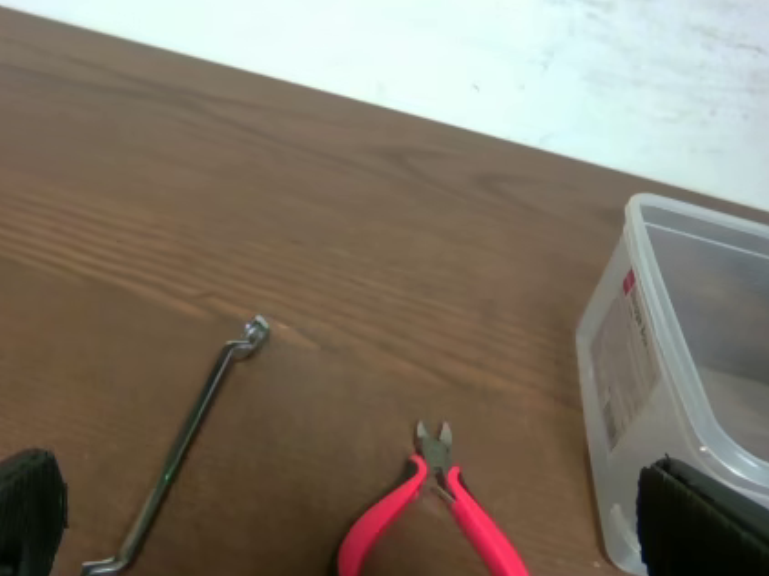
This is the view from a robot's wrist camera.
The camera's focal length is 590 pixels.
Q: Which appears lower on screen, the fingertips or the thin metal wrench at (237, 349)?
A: the fingertips
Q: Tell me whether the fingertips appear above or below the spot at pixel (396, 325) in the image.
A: below
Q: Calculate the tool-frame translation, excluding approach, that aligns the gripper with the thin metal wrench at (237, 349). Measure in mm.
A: left by 61, down by 99
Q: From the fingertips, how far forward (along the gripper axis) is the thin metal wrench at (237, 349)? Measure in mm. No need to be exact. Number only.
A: 195
